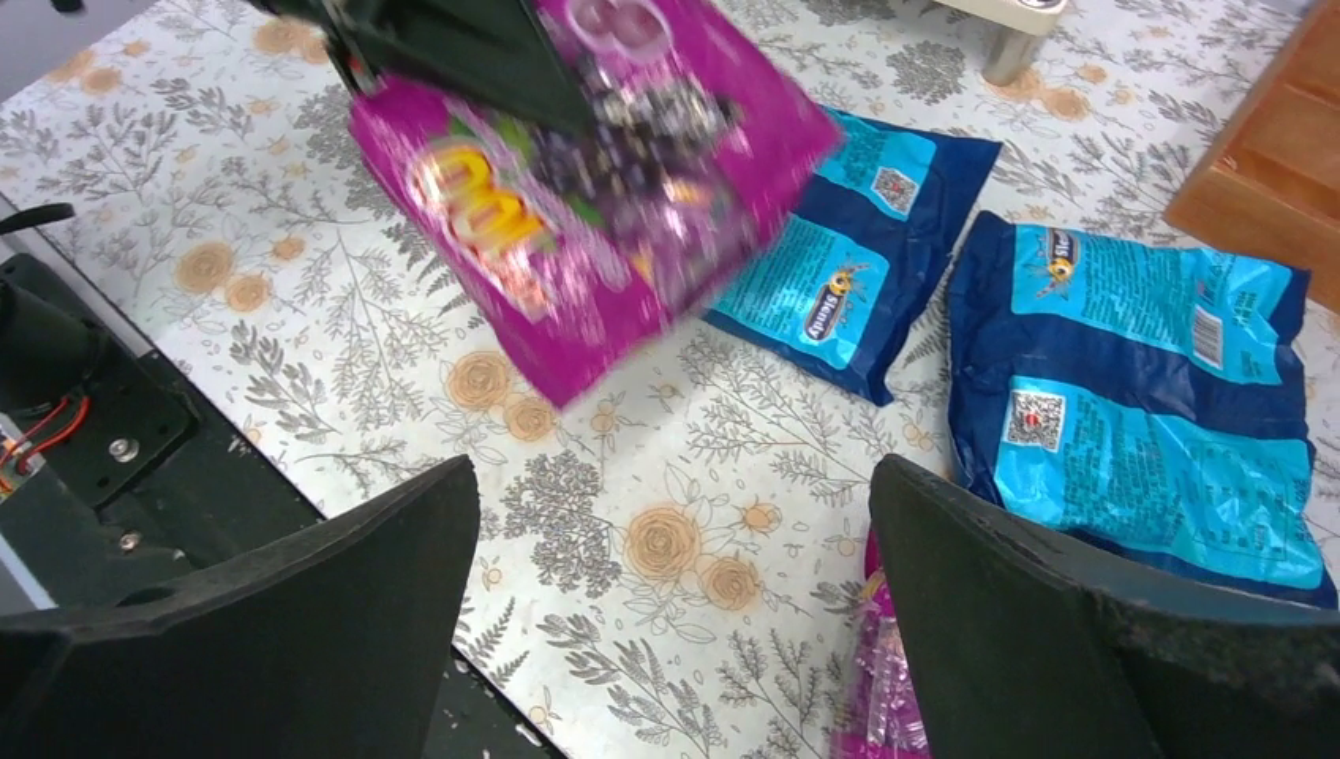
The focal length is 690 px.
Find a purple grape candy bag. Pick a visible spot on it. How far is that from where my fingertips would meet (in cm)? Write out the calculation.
Where the fingertips would meet: pixel (672, 471), depth ≈ 14.9 cm
Purple grape candy bag: pixel (593, 233), depth ≈ 24.8 cm
Forward = object depth − fingertip depth = 24.8 − 14.9 = 9.9 cm
Right of the fingertips ≈ -2.9 cm
Down from the fingertips ≈ -7.4 cm
Straight-line distance = √(forward² + right² + down²) = √(9.9² + (-2.9)² + (-7.4)²) = 12.7 cm
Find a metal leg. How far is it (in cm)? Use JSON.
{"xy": [1016, 46], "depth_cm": 45.9}
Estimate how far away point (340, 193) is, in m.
0.471
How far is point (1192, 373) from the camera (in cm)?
35.2
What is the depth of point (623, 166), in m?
0.254
